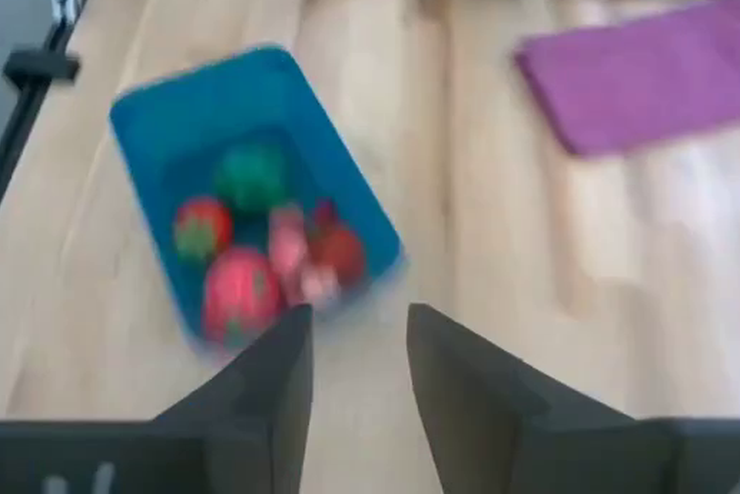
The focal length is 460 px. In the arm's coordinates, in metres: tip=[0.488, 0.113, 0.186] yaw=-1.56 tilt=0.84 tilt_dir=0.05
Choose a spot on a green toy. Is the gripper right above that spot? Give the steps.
Green toy: at (251, 171)
Going straight down, the gripper lands at: (351, 416)
Error right in the picture ≈ -0.064 m
Error up in the picture ≈ 0.147 m
Picture right, in the arm's axes = (cos(yaw), sin(yaw)) = (cos(-1.56), sin(-1.56)) = (0.011, -1.000)
Picture up, in the arm's axes = (-sin(yaw), cos(yaw)) = (1.000, 0.011)
Move = error right × picture right + error up × picture up = -0.064 × (0.011, -1.000) + 0.147 × (1.000, 0.011) = (0.146, 0.066) m
Goal = tip + move = (0.488, 0.113) + (0.146, 0.066) = (0.634, 0.179) m
Length of the move = √(0.146² + 0.066²) = 0.160 m
Lined up (within 0.02 m)? 0.160 ≥ 0.02, so no
